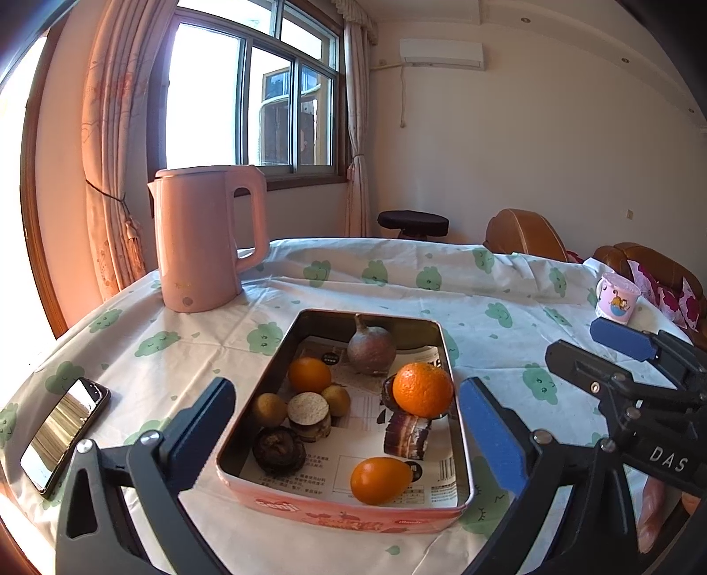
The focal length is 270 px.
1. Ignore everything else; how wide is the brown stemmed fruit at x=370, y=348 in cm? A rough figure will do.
~5 cm
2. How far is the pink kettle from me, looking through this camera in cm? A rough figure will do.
~34 cm
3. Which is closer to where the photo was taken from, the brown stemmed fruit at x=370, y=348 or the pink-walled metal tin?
the pink-walled metal tin
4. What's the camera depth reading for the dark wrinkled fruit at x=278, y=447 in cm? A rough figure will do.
~16 cm
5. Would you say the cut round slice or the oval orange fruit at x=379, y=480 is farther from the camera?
the cut round slice
